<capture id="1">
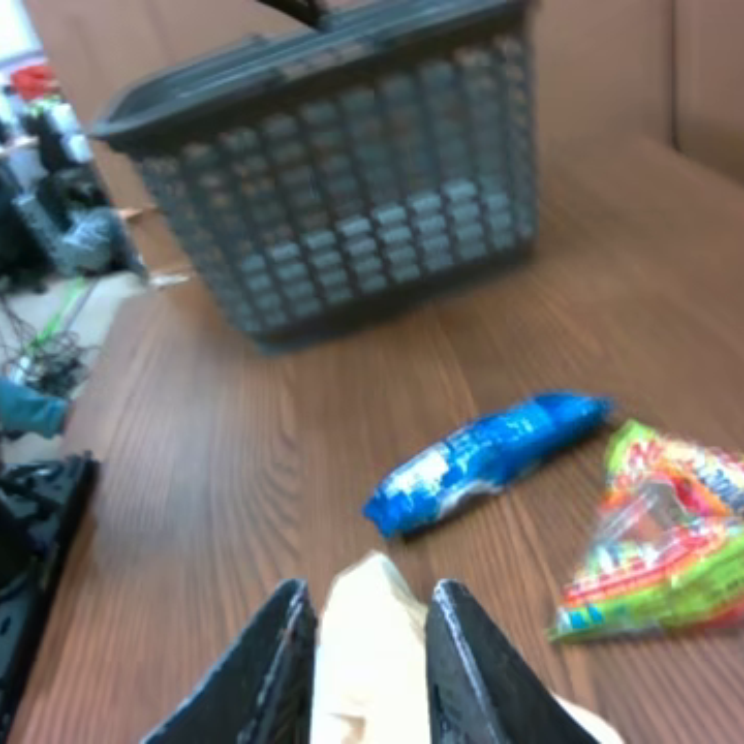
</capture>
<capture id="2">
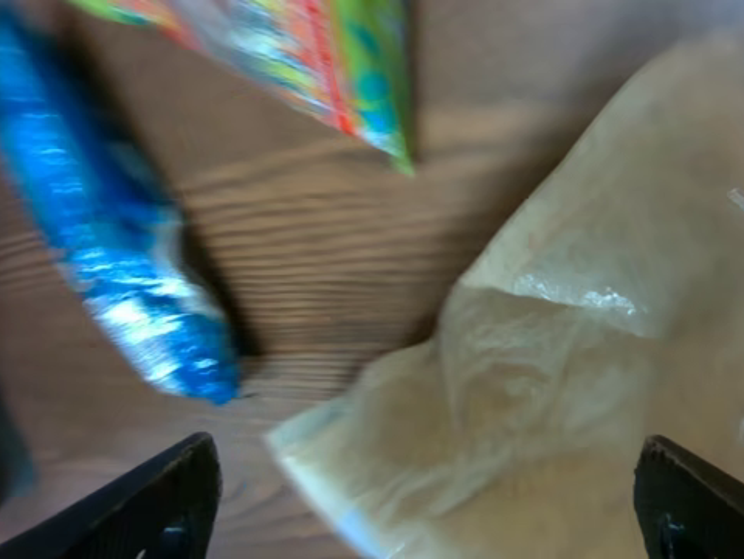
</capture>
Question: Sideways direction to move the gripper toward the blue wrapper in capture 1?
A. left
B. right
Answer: B

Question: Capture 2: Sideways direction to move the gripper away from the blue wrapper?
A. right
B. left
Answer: A

